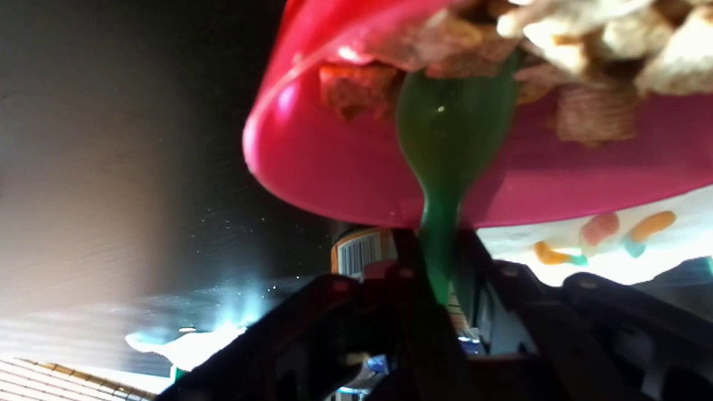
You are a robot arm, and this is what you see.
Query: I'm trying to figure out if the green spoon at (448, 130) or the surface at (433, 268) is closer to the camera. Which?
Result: green spoon at (448, 130)
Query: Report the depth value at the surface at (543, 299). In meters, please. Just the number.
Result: 0.107
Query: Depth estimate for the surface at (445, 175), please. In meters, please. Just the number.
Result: 0.135
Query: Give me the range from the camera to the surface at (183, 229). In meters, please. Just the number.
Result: 0.258
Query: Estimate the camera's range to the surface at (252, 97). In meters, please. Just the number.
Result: 0.162
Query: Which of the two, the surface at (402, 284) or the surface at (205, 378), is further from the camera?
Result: surface at (402, 284)
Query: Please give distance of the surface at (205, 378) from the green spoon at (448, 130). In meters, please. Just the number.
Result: 0.086
